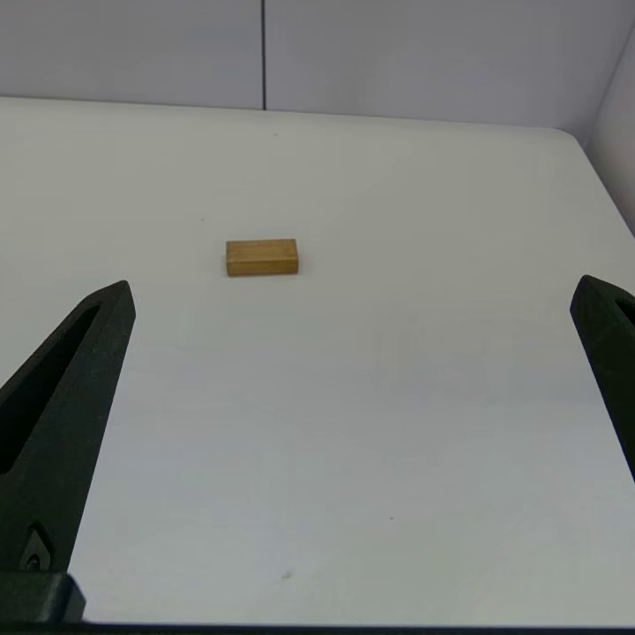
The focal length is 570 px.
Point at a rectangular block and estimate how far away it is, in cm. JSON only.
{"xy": [262, 257], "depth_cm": 45.1}
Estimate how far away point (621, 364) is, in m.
0.104
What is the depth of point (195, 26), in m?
0.613
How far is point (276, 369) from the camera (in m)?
0.384
